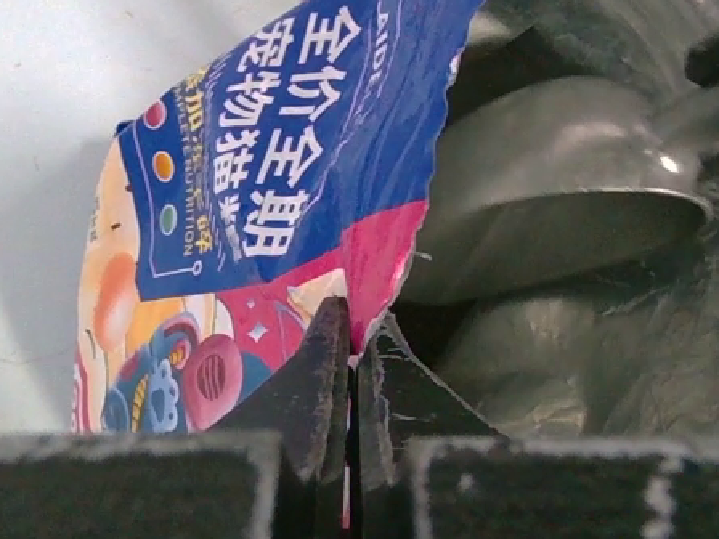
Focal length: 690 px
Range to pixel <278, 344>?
Around 16.2 centimeters.
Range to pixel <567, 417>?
Around 22.7 centimeters.
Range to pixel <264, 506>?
Around 3.7 centimeters.
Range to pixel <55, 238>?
Around 40.4 centimeters.
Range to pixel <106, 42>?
Around 43.5 centimeters.
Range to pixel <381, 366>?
Around 10.4 centimeters.
